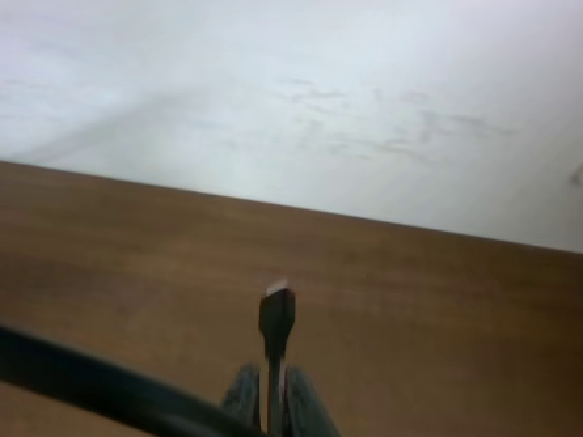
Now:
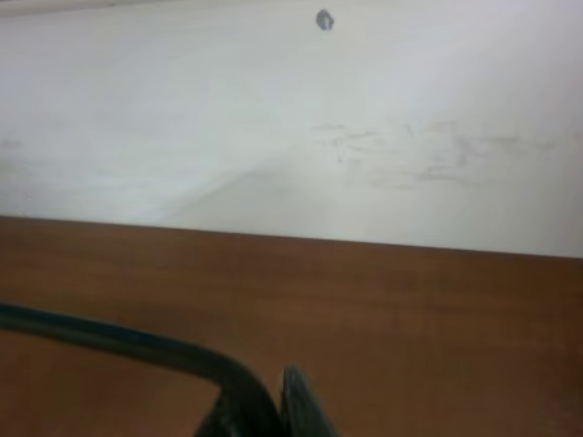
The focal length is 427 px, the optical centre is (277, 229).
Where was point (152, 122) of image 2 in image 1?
[68, 37]
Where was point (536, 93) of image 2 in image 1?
[515, 75]
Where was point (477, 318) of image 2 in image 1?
[413, 295]
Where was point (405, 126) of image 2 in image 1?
[376, 89]
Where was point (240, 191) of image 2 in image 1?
[172, 138]
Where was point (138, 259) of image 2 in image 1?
[36, 207]
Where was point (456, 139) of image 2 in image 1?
[424, 111]
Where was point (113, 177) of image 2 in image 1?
[5, 101]
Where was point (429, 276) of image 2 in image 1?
[368, 250]
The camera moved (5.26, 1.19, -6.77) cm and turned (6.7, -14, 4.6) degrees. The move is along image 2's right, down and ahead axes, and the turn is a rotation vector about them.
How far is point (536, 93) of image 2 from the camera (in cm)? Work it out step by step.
Match in image 1: (515, 75)
Lens distortion: small
Corrected for the turn = (515, 75) rotated by (-6.7, 14, -4.6) degrees = (648, 81)
Shift in x = 648 - 536 = 112 px
Pixels from centre = 648 - 277 = 371 px
Depth = (focal length * move right - pixels from centre * move ahead) / shift = (427 * 5.26 - 371 * (-6.77)) / 112 = (2246.02 - (-2511.67)) / 112 = 4757.69 / 112 = 42.5 cm
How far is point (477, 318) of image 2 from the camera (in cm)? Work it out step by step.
Match in image 1: (413, 295)
Lens distortion: small
Corrected for the turn = (413, 295) rotated by (-6.7, 14, -4.6) degrees = (554, 341)
Shift in x = 554 - 477 = 77 px
Pixels from centre = 554 - 277 = 277 px
Depth = (focal length * move right - pixels from centre * move ahead) / shift = (427 * 5.26 - 277 * (-6.77)) / 77 = (2246.02 - (-1875.29)) / 77 = 4121.31 / 77 = 53.5 cm
